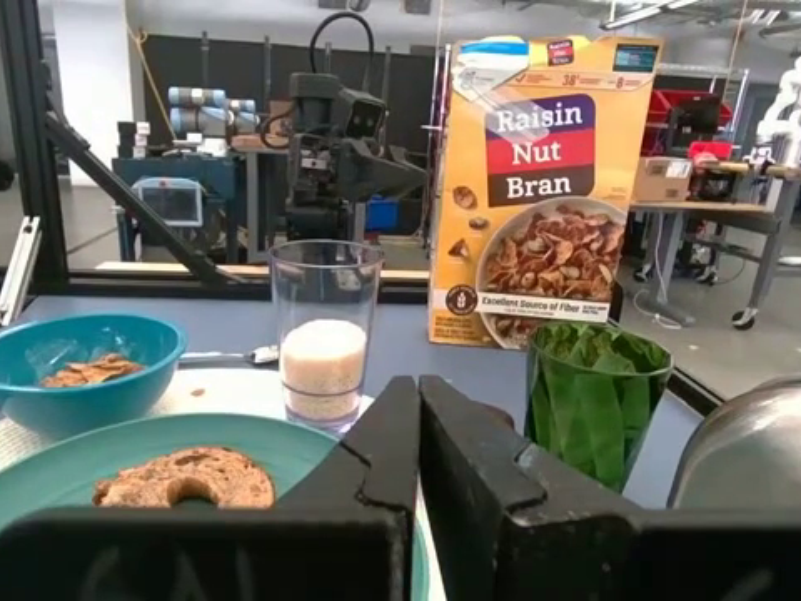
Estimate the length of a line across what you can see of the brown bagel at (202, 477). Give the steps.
Real size ≈ 8.7 cm
Edge pixels: (117, 476), (269, 478)
Size in pixels = sqrt((269 - 117)^2 + (478 - 476)^2) = 152 px
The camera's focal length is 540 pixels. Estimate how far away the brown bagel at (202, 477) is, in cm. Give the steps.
Depth = focal length * real size / size in pixels = 540 * 8.7 / 152 = 30.9 cm
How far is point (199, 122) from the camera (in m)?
2.696
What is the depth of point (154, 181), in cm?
255.9
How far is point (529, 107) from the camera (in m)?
0.538
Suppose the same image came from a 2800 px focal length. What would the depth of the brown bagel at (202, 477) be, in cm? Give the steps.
Depth = focal length * real size / size in pixels = 2800 * 8.7 / 152 = 160.3 cm
